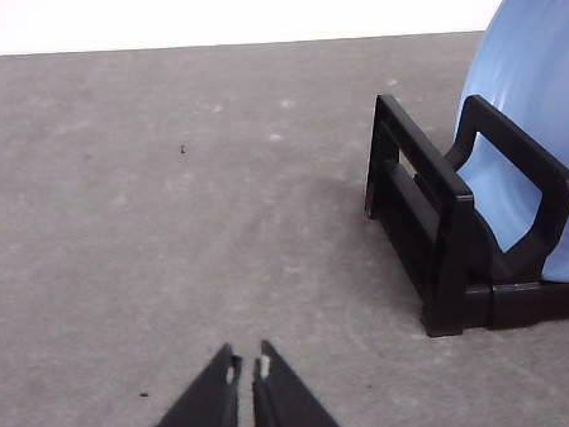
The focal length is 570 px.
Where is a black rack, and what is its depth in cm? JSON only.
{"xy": [470, 283], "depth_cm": 28.1}
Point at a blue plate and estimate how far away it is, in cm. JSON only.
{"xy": [554, 61], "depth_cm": 33.2}
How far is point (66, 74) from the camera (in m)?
0.626
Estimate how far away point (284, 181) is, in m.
0.410
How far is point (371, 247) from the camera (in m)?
0.342
